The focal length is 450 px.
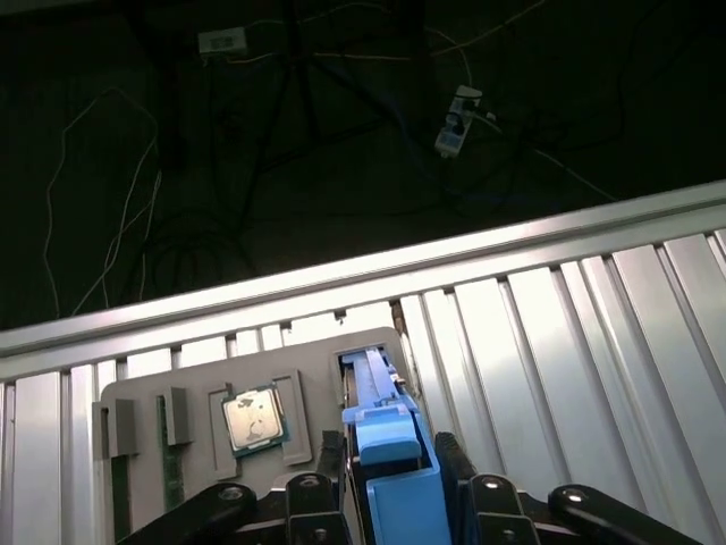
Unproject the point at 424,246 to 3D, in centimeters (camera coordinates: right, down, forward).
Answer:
(4.5, -2.3, 33.1)

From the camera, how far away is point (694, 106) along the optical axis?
1.291 meters

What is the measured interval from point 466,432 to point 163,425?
192mm

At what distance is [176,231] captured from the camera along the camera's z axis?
123.3 centimetres

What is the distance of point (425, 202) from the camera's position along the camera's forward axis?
1225mm

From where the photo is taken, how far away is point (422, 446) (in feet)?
0.441

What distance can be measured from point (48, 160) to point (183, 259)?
554 millimetres

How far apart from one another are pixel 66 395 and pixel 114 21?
161.2 cm

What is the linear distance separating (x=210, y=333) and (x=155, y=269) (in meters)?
0.997

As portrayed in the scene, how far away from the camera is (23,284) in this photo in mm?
1218

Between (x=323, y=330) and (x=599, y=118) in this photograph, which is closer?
(x=323, y=330)

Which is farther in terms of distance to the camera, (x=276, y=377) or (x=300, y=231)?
(x=300, y=231)

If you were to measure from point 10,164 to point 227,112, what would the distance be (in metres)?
0.667

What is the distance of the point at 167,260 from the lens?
121.1 cm

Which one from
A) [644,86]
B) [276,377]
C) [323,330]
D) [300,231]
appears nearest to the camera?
[276,377]

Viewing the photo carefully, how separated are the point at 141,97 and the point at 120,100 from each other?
64mm

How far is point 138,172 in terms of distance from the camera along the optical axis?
1.292m

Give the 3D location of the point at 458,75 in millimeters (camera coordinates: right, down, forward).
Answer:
(286, -606, 1332)

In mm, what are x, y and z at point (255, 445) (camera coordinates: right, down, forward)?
(-67, 104, 278)

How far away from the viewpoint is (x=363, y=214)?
1.220 meters

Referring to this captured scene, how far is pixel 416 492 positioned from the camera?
0.118 meters

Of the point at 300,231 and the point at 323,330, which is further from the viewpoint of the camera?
the point at 300,231

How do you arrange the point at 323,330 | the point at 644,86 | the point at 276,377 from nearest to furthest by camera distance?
the point at 276,377, the point at 323,330, the point at 644,86
